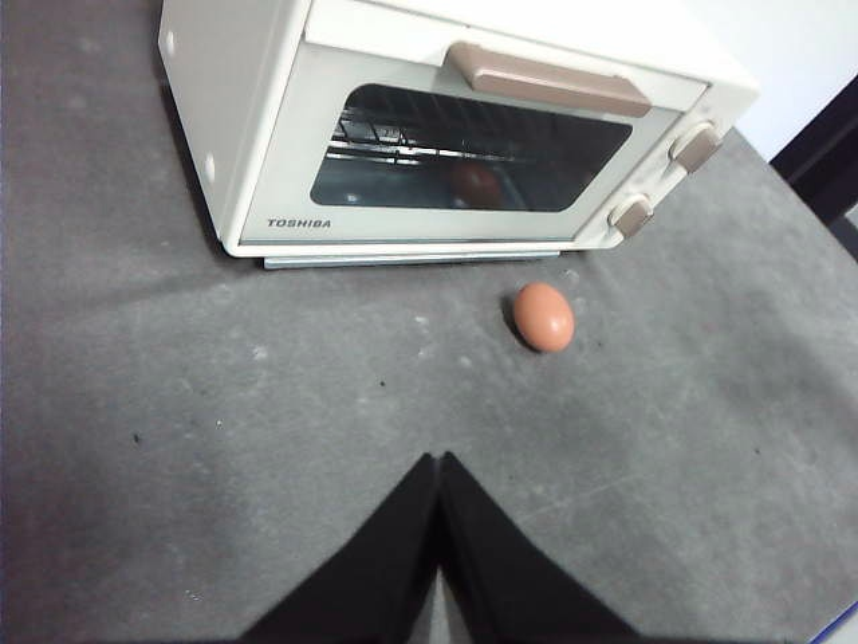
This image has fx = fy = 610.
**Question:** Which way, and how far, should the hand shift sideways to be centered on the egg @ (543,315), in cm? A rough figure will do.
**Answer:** 8 cm right

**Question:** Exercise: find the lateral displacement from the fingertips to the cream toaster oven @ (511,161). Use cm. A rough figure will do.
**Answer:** 5 cm right

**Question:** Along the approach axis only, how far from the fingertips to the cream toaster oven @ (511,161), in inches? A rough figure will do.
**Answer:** 13 in

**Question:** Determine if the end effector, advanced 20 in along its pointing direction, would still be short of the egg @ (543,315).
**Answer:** No

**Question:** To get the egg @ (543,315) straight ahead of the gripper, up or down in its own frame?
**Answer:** Down

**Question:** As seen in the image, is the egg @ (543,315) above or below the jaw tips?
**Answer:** Above

